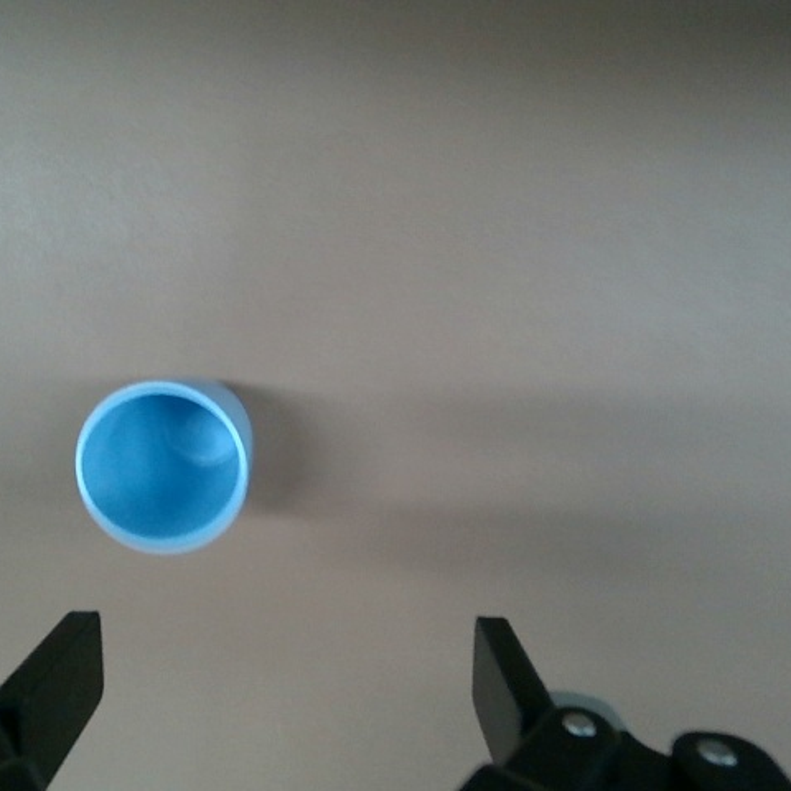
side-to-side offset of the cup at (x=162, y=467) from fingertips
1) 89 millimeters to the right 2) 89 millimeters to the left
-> 2
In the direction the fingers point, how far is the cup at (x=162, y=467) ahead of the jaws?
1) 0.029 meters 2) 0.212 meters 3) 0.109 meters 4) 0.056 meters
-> 2
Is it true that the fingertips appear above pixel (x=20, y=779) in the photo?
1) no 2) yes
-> 2
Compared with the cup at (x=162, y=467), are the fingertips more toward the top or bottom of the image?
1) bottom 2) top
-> 1
